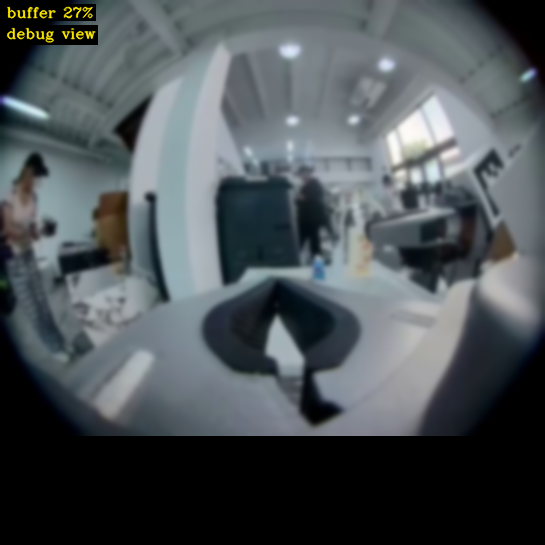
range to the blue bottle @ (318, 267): 0.5m.
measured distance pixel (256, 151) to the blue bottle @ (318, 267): 6.4m.
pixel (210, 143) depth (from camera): 0.6m.
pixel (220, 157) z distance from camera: 2.0m.
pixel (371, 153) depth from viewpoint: 5.1m.
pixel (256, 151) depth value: 5.8m.
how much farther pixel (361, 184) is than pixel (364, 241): 5.3m.
